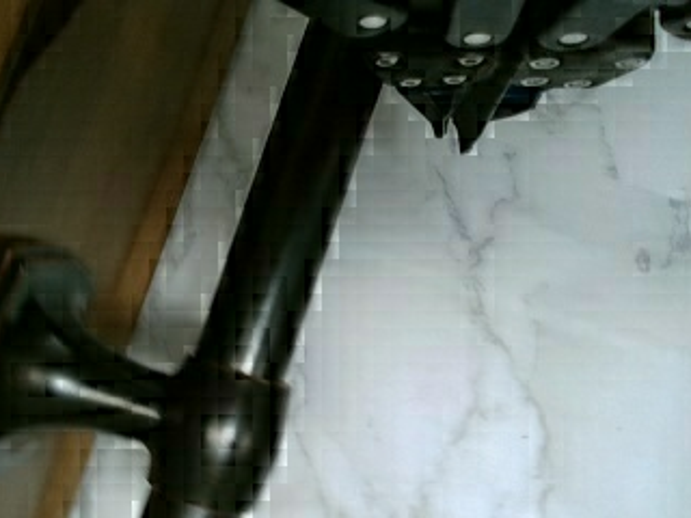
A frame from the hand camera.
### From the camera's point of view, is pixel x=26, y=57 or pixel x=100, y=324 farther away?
pixel x=100, y=324

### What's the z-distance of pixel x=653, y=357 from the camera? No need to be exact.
22 centimetres

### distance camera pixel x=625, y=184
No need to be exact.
23 centimetres

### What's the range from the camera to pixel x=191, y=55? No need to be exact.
19 centimetres

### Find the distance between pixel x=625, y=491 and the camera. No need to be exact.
21 centimetres

